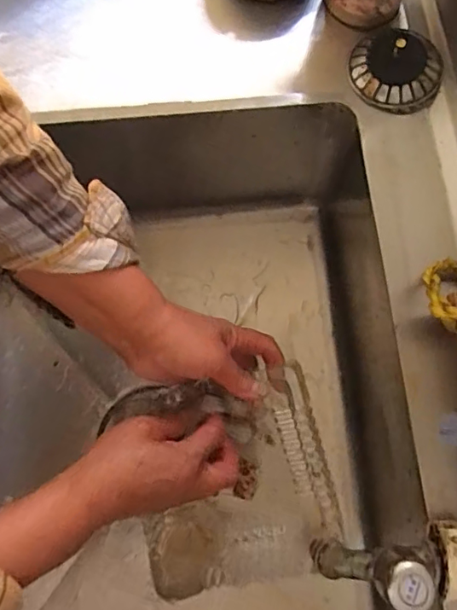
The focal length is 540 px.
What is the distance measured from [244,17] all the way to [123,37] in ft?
0.363

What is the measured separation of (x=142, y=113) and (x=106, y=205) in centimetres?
8.8

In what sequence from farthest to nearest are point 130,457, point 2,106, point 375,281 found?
point 375,281 > point 130,457 > point 2,106

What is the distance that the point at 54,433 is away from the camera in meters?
0.568

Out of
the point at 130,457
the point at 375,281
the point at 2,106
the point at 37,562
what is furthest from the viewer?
the point at 375,281

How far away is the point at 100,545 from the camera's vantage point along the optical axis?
21.60 inches

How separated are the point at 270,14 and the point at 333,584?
1.701 feet

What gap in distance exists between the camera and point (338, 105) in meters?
0.427

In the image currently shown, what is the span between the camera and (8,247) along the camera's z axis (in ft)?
1.193

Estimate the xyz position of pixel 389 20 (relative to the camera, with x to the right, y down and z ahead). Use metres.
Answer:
(0.138, -0.244, 0.431)

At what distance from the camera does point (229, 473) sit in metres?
0.460

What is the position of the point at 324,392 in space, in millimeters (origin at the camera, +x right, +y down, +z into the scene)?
(100, 86, 563)

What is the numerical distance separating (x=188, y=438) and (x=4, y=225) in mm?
211

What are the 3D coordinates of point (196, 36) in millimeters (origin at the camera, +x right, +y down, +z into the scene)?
(-28, -246, 470)

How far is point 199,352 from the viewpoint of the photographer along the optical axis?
0.424 metres

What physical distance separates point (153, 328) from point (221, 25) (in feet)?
0.915

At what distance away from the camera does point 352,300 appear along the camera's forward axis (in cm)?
60.1

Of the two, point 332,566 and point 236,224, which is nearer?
point 332,566

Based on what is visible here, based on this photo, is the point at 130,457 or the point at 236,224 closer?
the point at 130,457

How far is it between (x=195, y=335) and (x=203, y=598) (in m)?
0.268

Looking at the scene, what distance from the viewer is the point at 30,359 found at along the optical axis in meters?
0.583

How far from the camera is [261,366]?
1.601 ft

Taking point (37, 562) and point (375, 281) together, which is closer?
point (37, 562)
